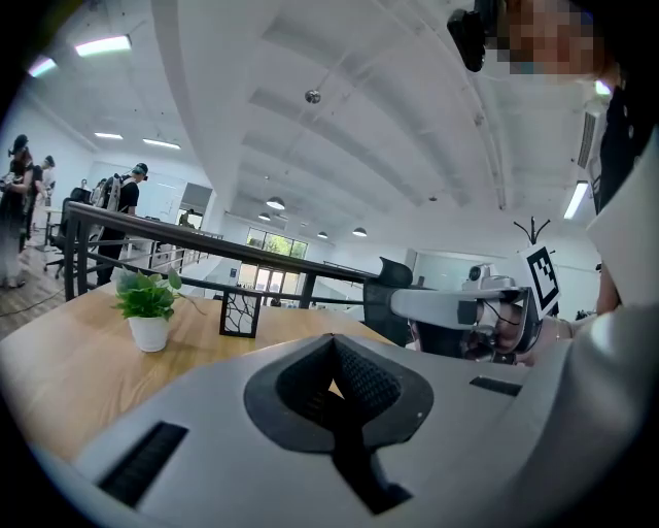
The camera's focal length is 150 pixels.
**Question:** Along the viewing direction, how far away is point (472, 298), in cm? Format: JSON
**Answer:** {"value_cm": 9.5}

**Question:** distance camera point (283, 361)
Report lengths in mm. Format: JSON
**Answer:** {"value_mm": 69}

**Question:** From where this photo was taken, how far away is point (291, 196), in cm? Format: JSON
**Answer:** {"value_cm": 520.3}

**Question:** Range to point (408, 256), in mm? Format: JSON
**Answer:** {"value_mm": 5431}

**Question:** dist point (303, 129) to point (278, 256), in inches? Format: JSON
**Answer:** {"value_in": 129.8}

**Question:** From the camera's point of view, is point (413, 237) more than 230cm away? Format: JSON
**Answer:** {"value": true}

